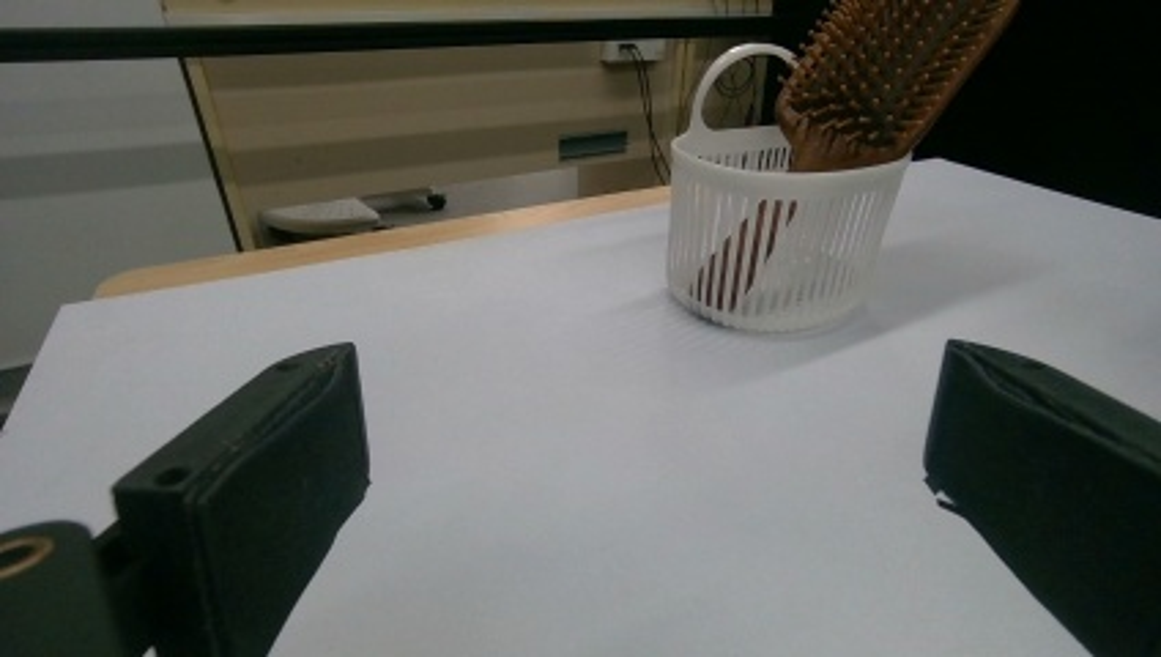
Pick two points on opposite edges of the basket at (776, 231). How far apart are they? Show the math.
True size: about 11.9 cm
Opposite edges: (675, 162), (884, 227)
Size in the image = sqrt((884 - 675)^2 + (227 - 162)^2) = 219 px
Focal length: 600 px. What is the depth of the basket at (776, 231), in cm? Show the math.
Distance = focal length * true size / size in the image = 600 * 11.9 / 219 = 32.6 cm
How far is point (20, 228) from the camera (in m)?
1.092
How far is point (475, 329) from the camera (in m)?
0.336
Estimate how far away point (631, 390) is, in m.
0.289
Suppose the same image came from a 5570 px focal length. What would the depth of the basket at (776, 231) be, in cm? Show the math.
Distance = focal length * true size / size in the image = 5570 * 11.9 / 219 = 302.7 cm
